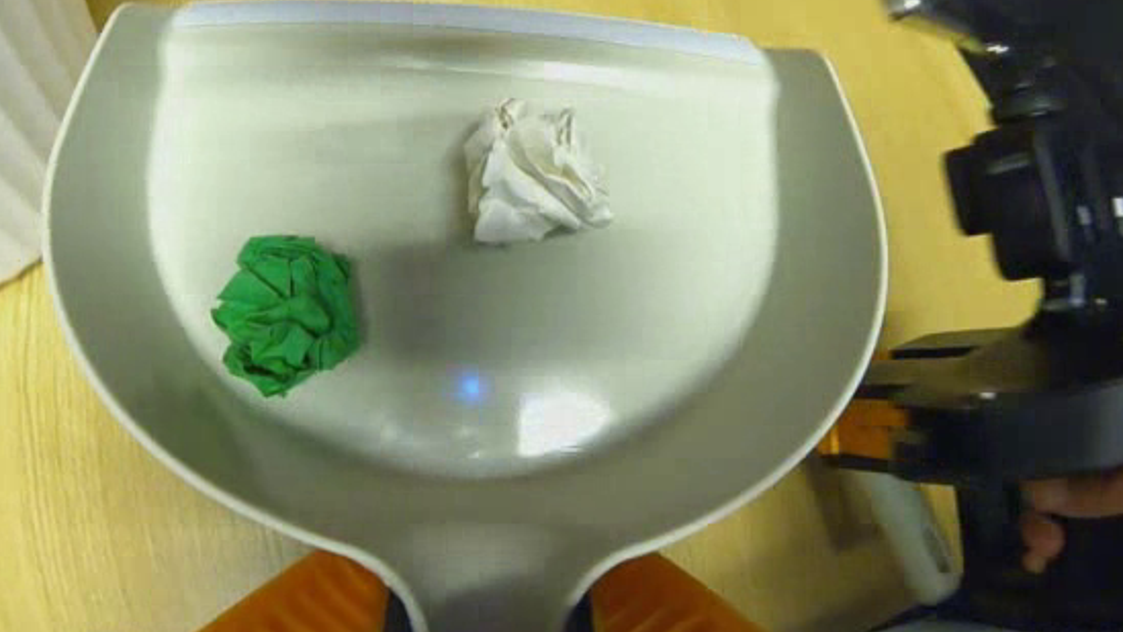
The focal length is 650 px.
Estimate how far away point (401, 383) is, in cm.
15.5
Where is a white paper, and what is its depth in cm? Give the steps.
Pixel: (536, 181)
Opposite edges: (469, 180), (589, 156)
Size in the image = √((589 − 469)² + (180 − 156)²) = 122 px
True size ≈ 3.2 cm
Distance from the camera = focal length × true size / size in the image = 650 × 3.2 / 122 = 17.0 cm
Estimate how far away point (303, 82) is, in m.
0.17
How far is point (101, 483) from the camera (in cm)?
20.9
